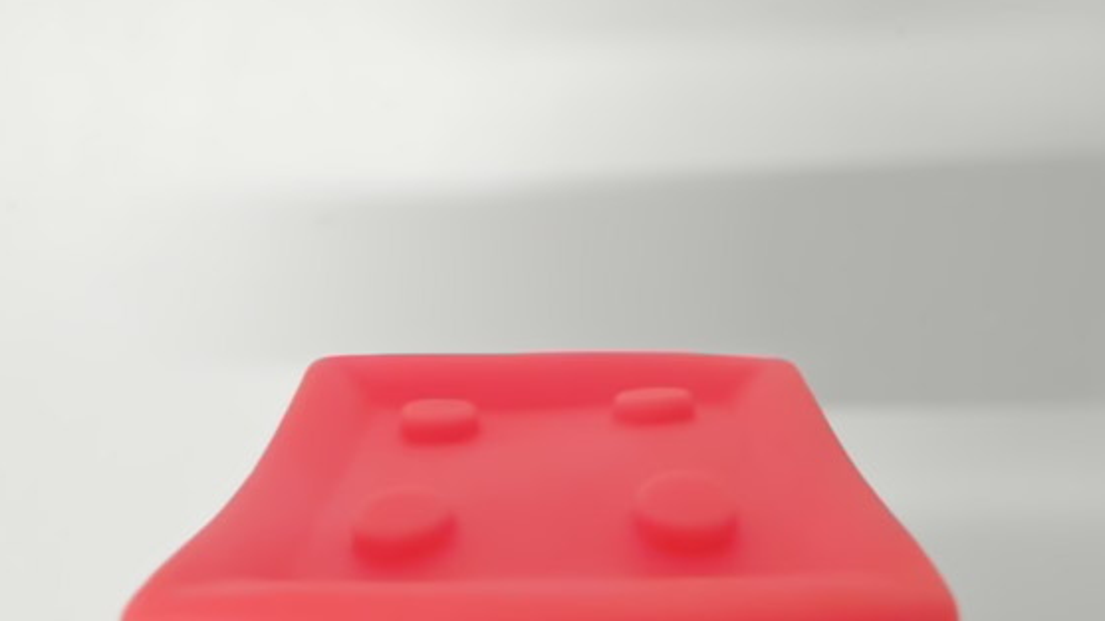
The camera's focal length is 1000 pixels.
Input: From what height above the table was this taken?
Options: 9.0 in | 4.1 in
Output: 9.0 in
